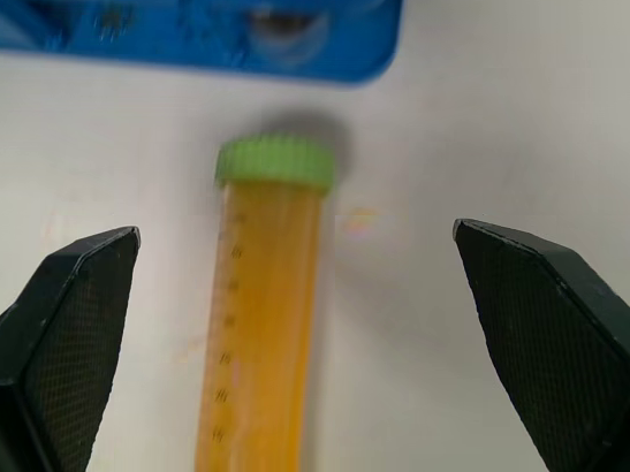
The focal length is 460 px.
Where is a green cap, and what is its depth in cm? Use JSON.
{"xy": [288, 159], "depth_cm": 12.6}
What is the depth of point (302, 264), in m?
0.13
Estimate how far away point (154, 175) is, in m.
0.16
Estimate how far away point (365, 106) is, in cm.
15.3
